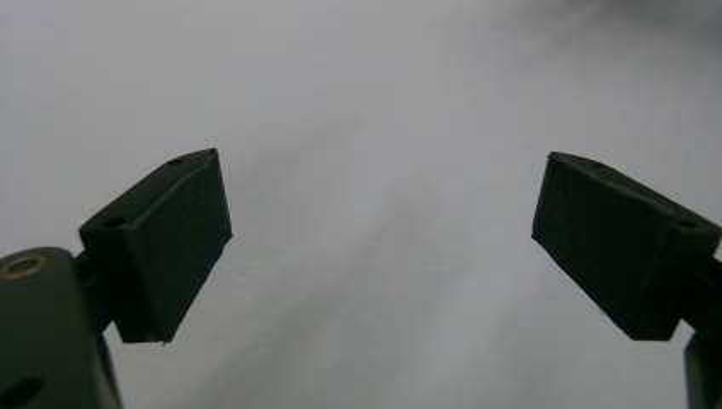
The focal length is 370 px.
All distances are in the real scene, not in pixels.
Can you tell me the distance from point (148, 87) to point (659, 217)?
231mm

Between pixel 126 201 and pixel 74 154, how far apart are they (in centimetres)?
14.5

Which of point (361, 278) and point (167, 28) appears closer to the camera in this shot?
point (361, 278)

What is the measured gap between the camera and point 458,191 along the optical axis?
0.187 meters

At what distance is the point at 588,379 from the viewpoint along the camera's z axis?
146 mm

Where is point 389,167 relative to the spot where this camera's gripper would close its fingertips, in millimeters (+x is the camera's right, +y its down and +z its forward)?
(10, -14, 83)

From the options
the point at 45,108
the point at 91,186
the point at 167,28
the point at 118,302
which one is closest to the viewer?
the point at 118,302

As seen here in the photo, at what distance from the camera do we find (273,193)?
17.7 cm

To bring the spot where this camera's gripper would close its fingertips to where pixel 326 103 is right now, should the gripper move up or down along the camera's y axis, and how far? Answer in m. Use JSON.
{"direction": "up", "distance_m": 0.053}

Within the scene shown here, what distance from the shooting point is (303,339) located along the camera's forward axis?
0.471 feet

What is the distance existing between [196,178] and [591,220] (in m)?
0.087

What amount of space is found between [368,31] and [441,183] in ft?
0.415

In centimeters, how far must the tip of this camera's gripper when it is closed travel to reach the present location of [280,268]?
7.1

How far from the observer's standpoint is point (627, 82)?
0.809 feet

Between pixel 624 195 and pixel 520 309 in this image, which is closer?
pixel 624 195

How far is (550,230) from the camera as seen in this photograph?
0.305ft

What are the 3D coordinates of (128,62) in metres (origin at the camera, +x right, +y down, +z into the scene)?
(-0.136, -0.083, 0.214)

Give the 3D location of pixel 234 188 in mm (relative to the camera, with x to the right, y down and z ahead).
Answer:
(-61, -8, 176)

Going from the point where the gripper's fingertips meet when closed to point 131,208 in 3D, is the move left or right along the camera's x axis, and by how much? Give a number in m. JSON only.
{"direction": "left", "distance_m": 0.047}

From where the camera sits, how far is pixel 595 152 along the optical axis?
0.210 meters

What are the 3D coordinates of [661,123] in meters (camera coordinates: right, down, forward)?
(0.188, -0.051, 0.229)

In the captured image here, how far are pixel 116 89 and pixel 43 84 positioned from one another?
0.124 ft

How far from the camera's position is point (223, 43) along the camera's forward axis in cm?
23.0

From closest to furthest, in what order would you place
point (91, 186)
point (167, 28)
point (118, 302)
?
1. point (118, 302)
2. point (91, 186)
3. point (167, 28)

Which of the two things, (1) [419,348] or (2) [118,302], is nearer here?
(2) [118,302]

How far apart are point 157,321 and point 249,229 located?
0.099 meters

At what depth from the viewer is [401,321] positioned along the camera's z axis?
0.151 metres
